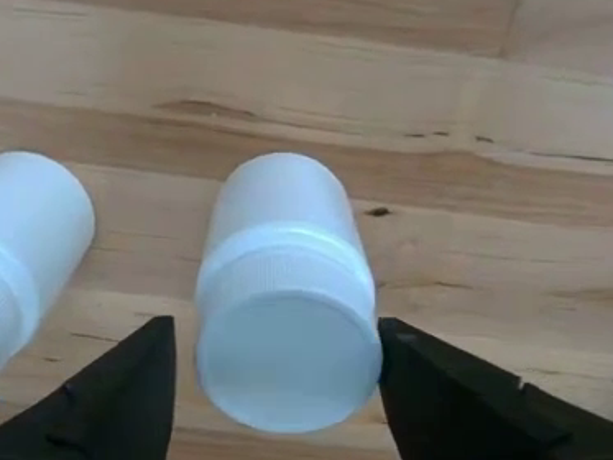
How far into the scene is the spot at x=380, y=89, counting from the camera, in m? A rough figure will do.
0.15 m.

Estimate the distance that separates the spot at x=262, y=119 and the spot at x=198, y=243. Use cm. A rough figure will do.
4 cm.

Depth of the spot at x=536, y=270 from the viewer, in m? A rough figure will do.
0.18 m.

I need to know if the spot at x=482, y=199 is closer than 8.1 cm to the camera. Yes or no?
No.

